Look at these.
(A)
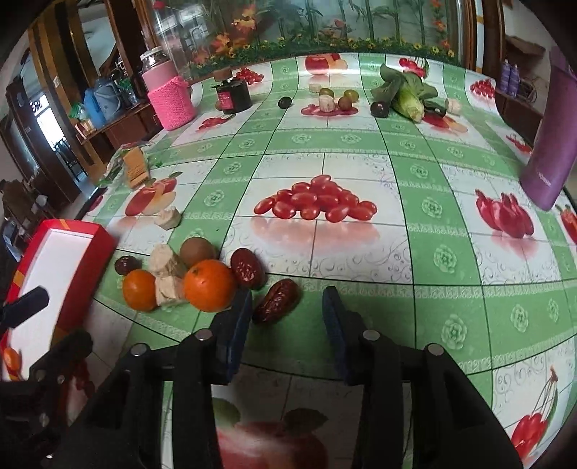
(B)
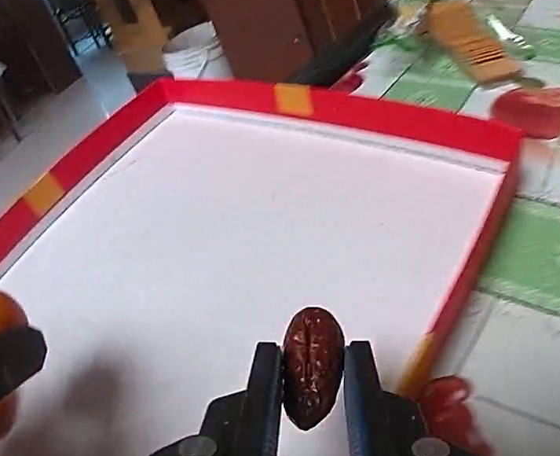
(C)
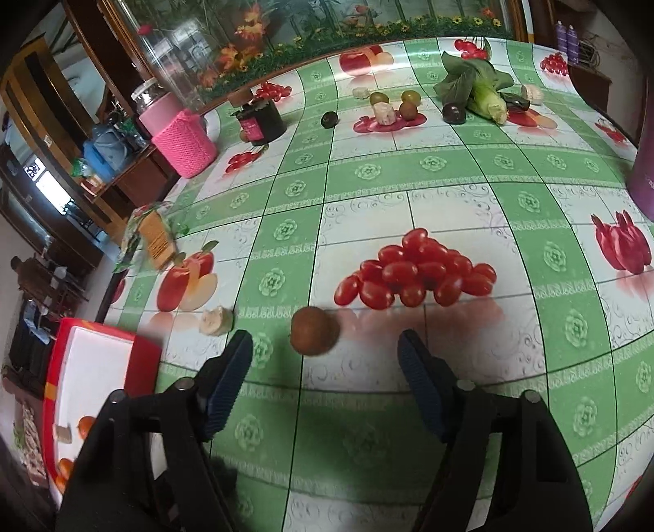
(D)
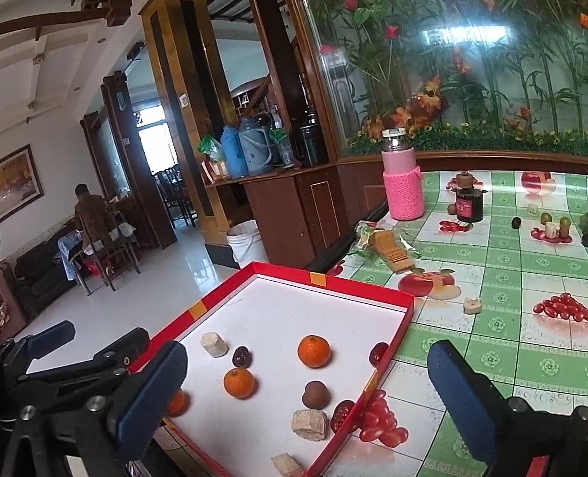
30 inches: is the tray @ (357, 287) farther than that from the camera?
No

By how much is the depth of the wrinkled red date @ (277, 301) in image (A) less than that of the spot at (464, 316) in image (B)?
2.4 inches

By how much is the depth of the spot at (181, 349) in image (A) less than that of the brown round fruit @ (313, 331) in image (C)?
2.1 inches

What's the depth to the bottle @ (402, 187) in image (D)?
20.7 inches

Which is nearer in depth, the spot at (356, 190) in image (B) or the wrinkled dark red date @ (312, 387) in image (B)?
The wrinkled dark red date @ (312, 387) in image (B)

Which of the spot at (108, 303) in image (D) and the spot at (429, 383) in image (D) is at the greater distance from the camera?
The spot at (108, 303) in image (D)

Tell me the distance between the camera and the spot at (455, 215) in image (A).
5.7 inches

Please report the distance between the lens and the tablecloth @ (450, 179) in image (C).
6.7 inches

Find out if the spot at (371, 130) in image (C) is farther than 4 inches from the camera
Yes

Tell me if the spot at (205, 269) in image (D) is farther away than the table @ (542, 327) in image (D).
Yes

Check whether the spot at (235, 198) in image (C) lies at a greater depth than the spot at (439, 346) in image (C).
Yes

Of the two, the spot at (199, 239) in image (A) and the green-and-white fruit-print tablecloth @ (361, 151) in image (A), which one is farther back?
The green-and-white fruit-print tablecloth @ (361, 151) in image (A)

